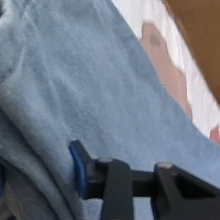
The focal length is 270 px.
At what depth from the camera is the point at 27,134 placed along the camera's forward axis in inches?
4.38

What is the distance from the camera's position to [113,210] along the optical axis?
7.5cm

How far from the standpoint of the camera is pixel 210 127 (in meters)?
0.580

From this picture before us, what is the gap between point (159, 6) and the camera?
503mm

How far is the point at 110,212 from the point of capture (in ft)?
0.244

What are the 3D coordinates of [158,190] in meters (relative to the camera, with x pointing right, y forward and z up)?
(0.019, 0.095, -0.029)

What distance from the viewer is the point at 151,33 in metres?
0.436

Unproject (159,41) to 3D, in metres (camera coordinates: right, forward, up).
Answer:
(0.089, 0.455, 0.115)

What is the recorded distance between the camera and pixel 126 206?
0.078 m

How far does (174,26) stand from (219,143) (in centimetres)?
29.6

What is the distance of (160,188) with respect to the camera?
9.3 cm

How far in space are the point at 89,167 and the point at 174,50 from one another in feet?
1.397

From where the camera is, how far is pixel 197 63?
679 millimetres

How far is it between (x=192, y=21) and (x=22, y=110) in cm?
62.2

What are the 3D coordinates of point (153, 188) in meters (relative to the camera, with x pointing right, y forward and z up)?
(0.018, 0.103, -0.031)
